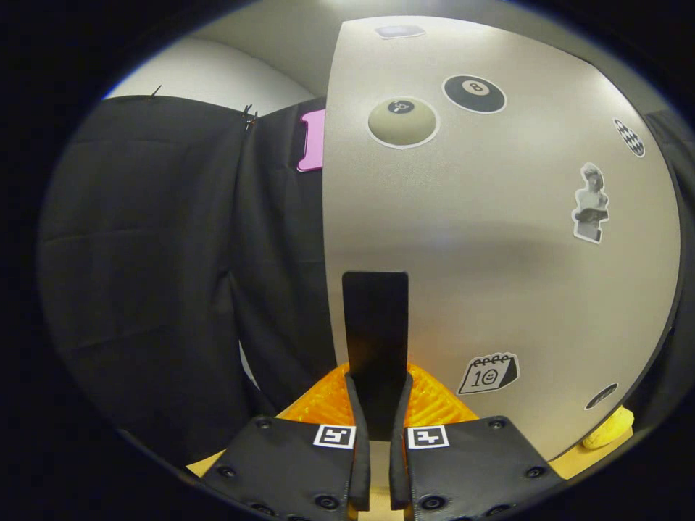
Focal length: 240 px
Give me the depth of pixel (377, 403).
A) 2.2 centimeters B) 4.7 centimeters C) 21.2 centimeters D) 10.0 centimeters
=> D
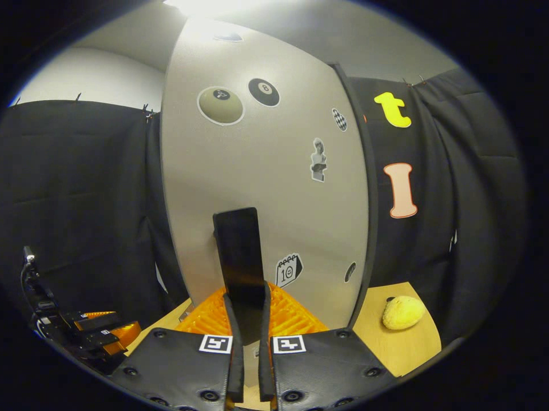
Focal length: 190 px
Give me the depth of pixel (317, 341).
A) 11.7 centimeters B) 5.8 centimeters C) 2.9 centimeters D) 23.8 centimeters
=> B
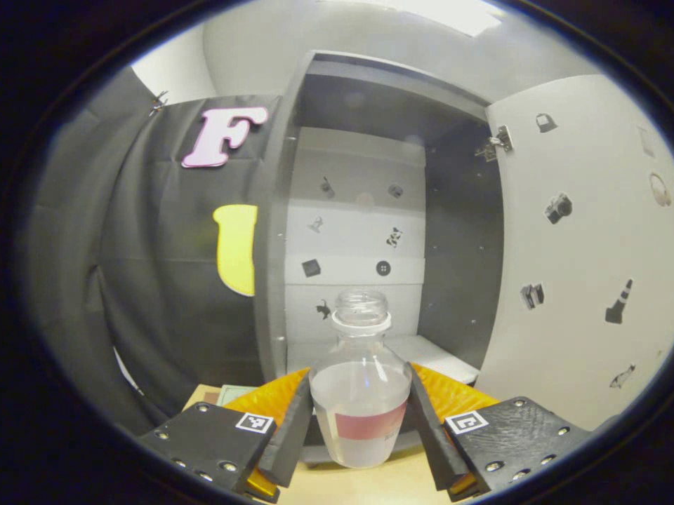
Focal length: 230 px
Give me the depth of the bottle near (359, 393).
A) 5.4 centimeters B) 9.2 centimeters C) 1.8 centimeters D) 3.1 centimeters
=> B
